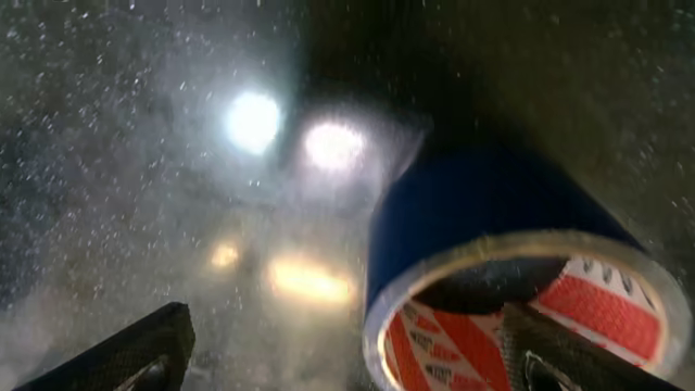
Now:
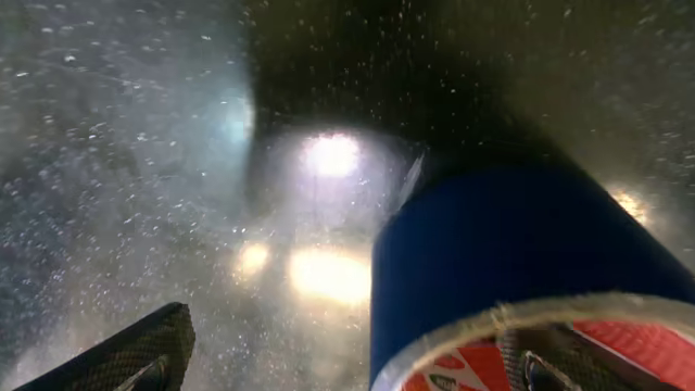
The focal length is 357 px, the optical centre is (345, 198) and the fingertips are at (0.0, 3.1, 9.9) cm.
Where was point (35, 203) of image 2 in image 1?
[68, 139]
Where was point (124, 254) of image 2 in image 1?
[142, 197]
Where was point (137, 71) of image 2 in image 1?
[191, 24]
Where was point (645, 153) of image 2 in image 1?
[608, 148]
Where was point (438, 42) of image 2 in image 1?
[451, 30]
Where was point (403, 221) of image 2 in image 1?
[403, 186]
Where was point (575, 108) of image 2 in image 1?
[554, 100]
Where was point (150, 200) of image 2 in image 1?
[177, 147]
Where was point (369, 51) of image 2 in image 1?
[391, 31]
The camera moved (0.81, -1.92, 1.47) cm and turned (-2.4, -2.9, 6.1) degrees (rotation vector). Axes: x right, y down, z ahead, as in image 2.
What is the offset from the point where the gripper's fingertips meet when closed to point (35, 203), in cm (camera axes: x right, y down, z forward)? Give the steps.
Match in image 1: (68, 139)
Lens distortion: small
Corrected for the turn = (68, 139) rotated by (2.4, 2.9, -6.1) degrees = (89, 154)
Parallax in x = 89 - 35 = 54 px
Pixels from centre = 89 - 345 = -256 px
Depth = (focal length * move right - pixels from centre * move ahead) / parallax = (357 * 0.81 - (-256) * 1.47) / 54 = (289.17 - (-376.32)) / 54 = 665.49 / 54 = 12.3 cm
Right of the camera = (x - centre x) * depth / focal length = (35 - 345) * 12.3 / 357 = -10.7 cm
Down from the camera = (y - centre y) * depth / focal length = (203 - 198) * 12.3 / 357 = 0.2 cm
Offset = (right, down, depth) - fingertips = (-10.7, 0.2, 12.3) - (0.0, 3.1, 9.9) = (-10.7, -2.9, 2.4) cm
Between the fingers? no
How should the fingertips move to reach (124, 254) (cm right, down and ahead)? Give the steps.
Match in image 1: (142, 197)
Lens distortion: small
Corrected for the turn = (142, 197) rotated by (2.4, 2.9, -6.1) degrees = (166, 202)
Parallax in y = 202 - 254 = -52 px
Pixels from centre = 202 - 198 = 4 px
Depth = (focal length * move down - pixels from centre * move ahead) / parallax = (357 * (-1.92) - 4 * 1.47) / (-52) = (-685.44 - 5.88) / (-52) = -691.32 / (-52) = 13.3 cm
Right of the camera = (x - centre x) * depth / focal length = (124 - 345) * 13.3 / 357 = -8.2 cm
Down from the camera = (y - centre y) * depth / focal length = (254 - 198) * 13.3 / 357 = 2.1 cm
Offset = (right, down, depth) - fingertips = (-8.2, 2.1, 13.3) - (0.0, 3.1, 9.9) = (-8.2, -1.0, 3.4) cm
Between the fingers? no
